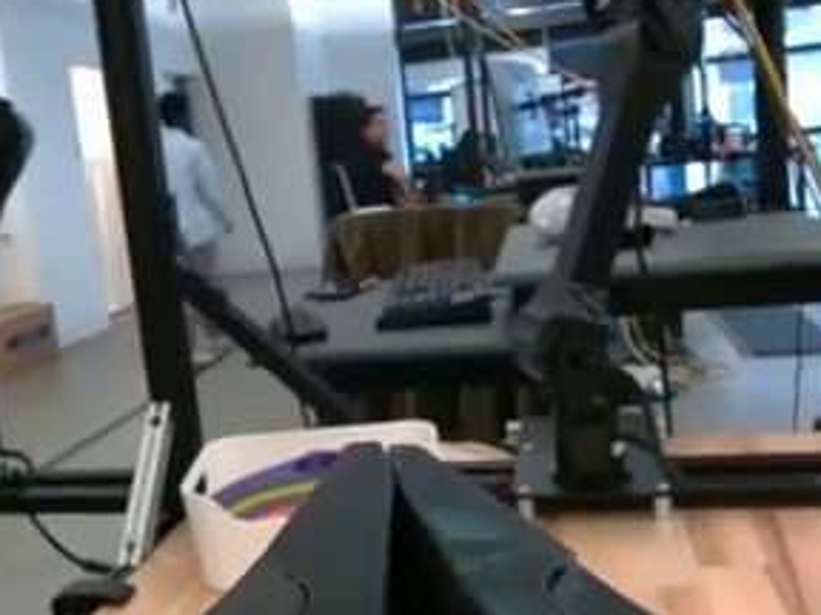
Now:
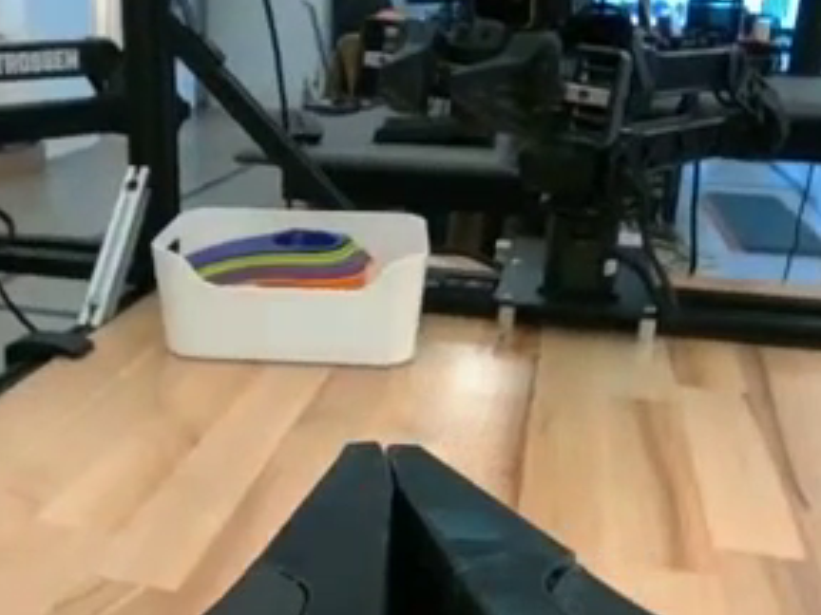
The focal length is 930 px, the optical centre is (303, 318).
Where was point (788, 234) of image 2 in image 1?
[792, 336]
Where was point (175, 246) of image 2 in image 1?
[201, 486]
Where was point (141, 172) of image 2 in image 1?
[162, 407]
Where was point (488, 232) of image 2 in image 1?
[500, 406]
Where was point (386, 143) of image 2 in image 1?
[389, 330]
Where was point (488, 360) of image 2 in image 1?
hidden
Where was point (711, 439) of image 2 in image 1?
out of view
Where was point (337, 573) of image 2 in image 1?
on the gripper
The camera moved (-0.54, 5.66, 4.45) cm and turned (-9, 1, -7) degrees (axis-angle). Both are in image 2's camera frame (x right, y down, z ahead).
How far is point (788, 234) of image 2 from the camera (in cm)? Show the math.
Same point in image 1: (792, 336)
Lens distortion: small
With the camera's turn undone = (792, 336) rotated by (9, -1, 7) degrees = (777, 249)
Parallax in y = 249 - 234 = 15 px
Pixels from centre = 249 - 318 = -69 px
Depth = (focal length * move down - pixels from centre * move ahead) / parallax = (930 * 5.66 - (-69) * 4.45) / 15 = (5263.8 - (-307.05)) / 15 = 5570.85 / 15 = 371.4 cm
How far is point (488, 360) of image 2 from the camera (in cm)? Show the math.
Same point in image 1: hidden, so can't triangulate
Depth by eye ≈ 67.0 cm
